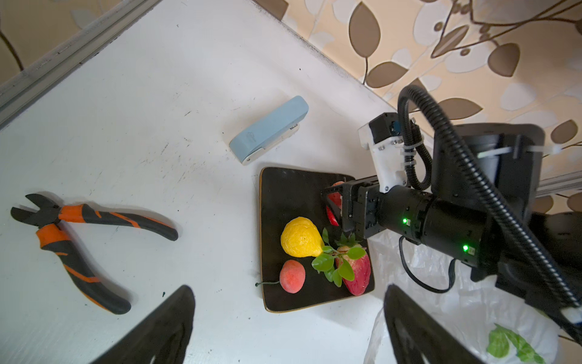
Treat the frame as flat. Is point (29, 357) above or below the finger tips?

Below.

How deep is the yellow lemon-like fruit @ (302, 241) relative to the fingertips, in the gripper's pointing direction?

15.7 centimeters.

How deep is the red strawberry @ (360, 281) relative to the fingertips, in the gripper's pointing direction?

15.6 centimeters.

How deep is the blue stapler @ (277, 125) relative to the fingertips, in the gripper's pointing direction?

27.0 centimeters.

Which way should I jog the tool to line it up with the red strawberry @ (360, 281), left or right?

Right.

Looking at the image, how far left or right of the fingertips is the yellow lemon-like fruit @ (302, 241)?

Right 1.9 centimeters.

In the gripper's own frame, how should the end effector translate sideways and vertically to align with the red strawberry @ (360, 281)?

Right 11.3 centimeters; down 18.5 centimeters.

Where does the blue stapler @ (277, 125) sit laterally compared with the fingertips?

Left 1.6 centimeters.

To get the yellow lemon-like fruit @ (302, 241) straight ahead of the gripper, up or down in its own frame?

Down.

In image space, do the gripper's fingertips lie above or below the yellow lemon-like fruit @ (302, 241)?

Below.

